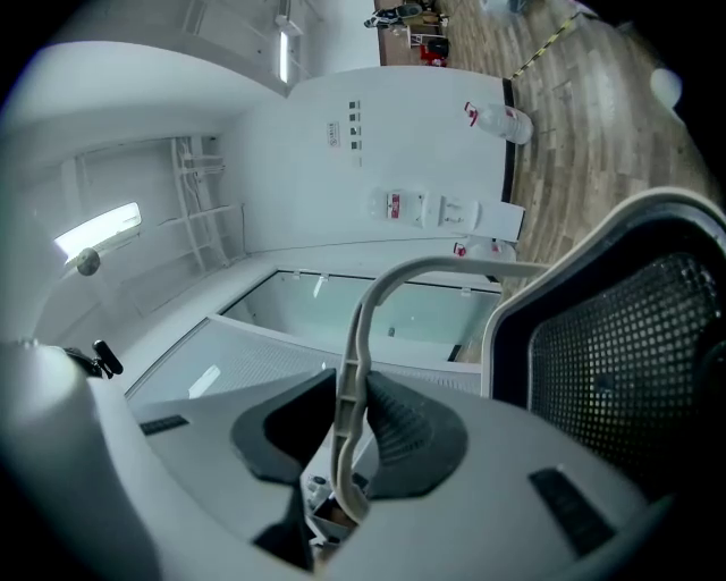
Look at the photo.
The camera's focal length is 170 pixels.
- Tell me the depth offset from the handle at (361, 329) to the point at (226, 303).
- 1.19 metres
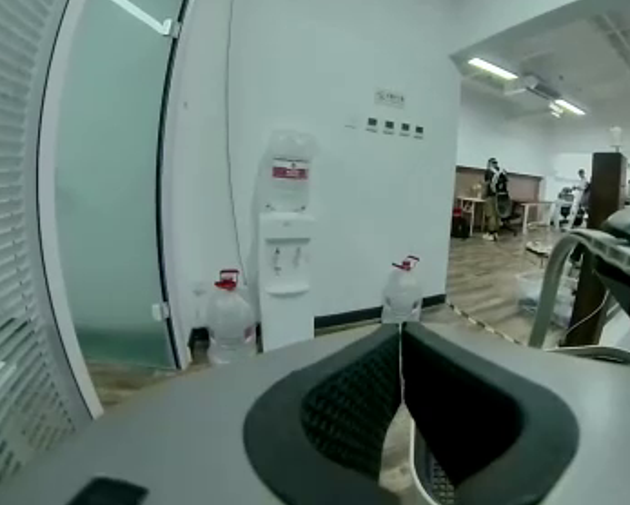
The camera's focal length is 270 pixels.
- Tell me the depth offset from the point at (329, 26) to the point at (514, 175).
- 2.59 metres
